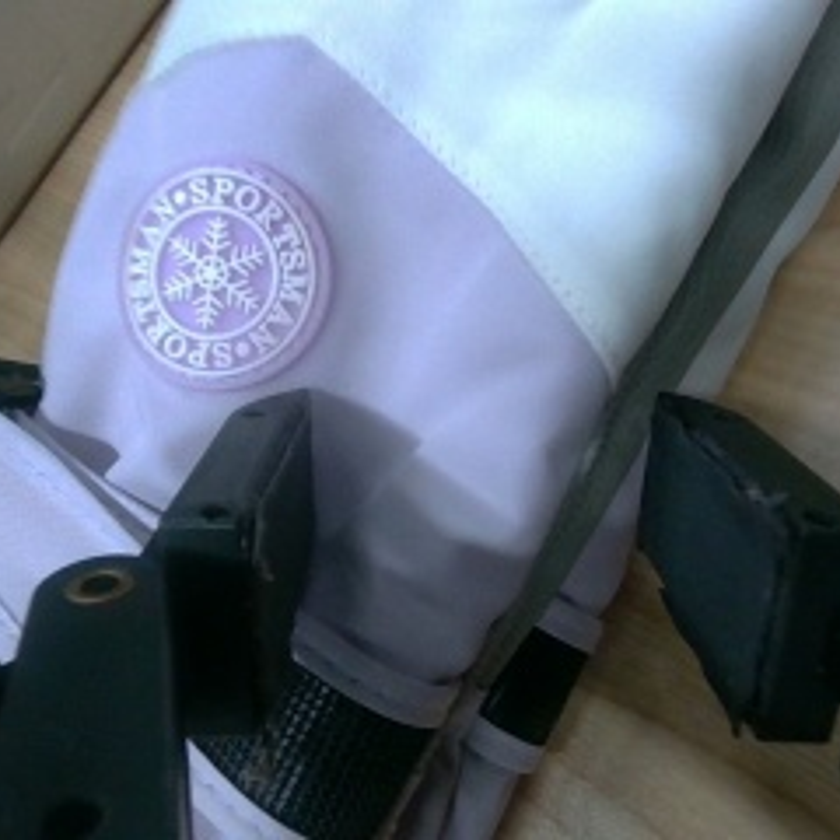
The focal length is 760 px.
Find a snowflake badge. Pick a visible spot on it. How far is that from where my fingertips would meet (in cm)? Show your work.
Where the fingertips would meet: pixel (464, 477), depth ≈ 11.2 cm
Snowflake badge: pixel (225, 274), depth ≈ 10.3 cm
Ahead = object depth - fingertip depth = 10.3 - 11.2 = -0.9 cm
Right of the fingertips ≈ -3.3 cm
Down from the fingertips ≈ -2.8 cm
Straight-line distance = sqrt(ahead^2 + right^2 + down^2) = sqrt((-0.9)^2 + (-3.3)^2 + (-2.8)^2) = 4.4 cm
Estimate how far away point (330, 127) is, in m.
0.102
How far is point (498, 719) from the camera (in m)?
0.105
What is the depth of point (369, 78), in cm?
10.1
